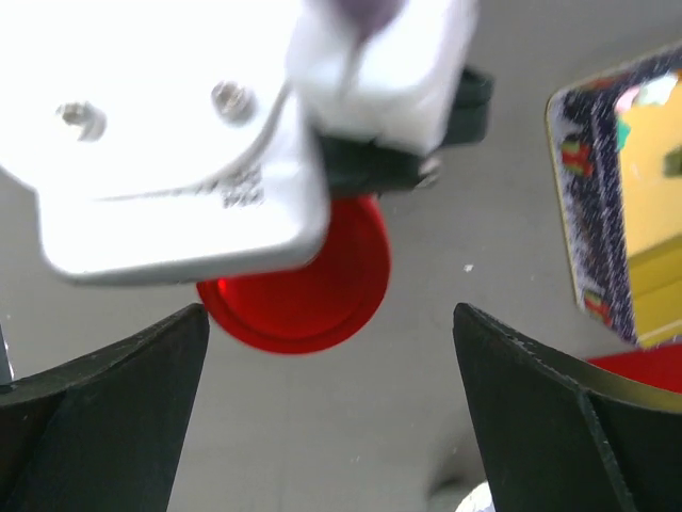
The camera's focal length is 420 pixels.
Operator: The jar at [304, 293] sideways from the fingers: how far?
Robot: left: 0.8 centimeters
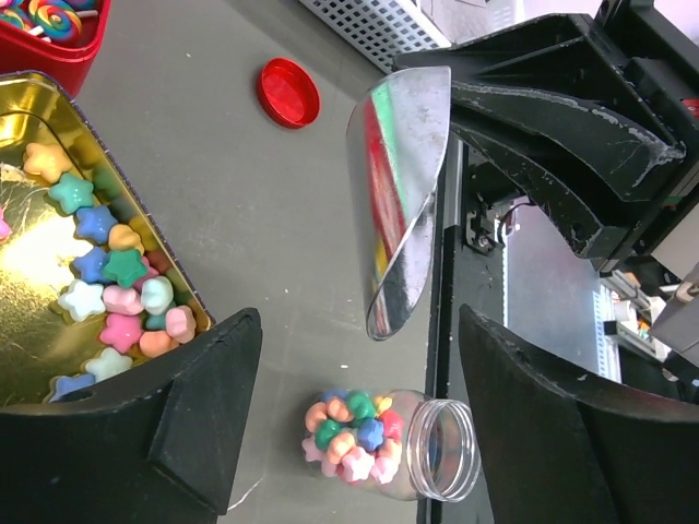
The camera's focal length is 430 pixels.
Operator: The candies at [115, 289] sideways from the fingers: how far?
Robot: left: 14.3 centimeters
